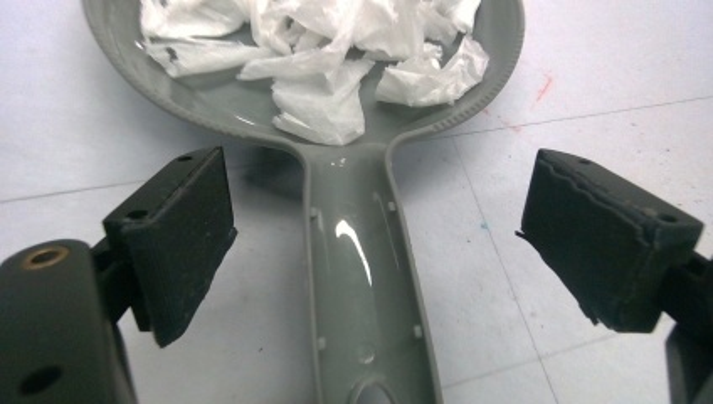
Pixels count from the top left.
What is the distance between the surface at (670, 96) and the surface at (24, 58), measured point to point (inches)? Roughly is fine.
The distance is about 12 in.
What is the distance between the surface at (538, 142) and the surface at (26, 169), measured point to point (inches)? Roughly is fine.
The distance is about 8 in.
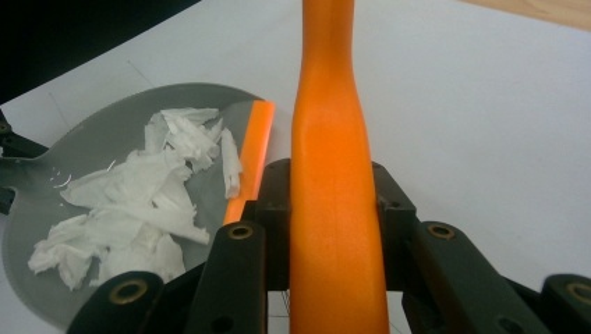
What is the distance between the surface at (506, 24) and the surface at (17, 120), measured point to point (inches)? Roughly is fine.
The distance is about 20 in.
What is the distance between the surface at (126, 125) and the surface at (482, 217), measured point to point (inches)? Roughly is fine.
The distance is about 10 in.
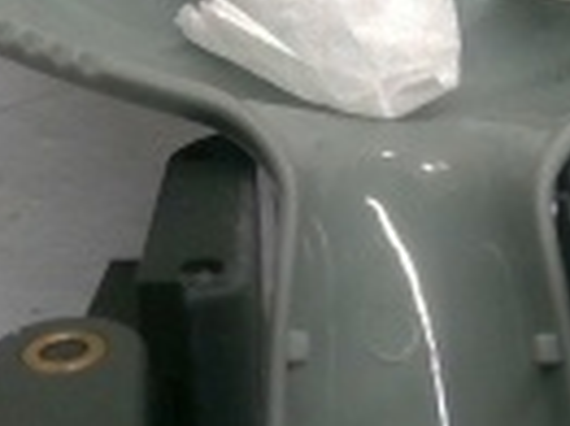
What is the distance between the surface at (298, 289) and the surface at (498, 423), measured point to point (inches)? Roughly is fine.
The distance is about 1 in.
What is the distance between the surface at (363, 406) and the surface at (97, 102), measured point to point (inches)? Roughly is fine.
The distance is about 4 in.
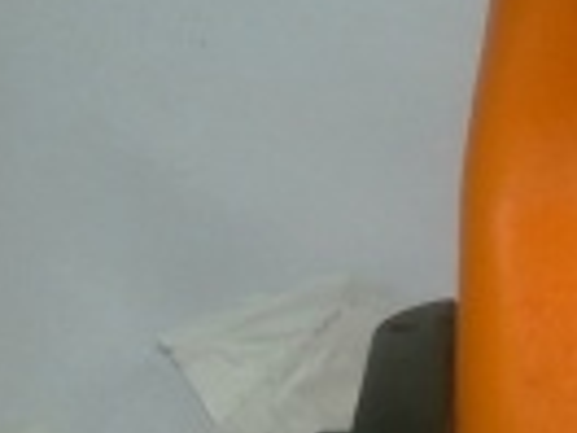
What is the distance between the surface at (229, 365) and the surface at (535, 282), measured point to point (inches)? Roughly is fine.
The distance is about 5 in.
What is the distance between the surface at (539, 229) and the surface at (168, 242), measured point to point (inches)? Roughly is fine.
The distance is about 6 in.
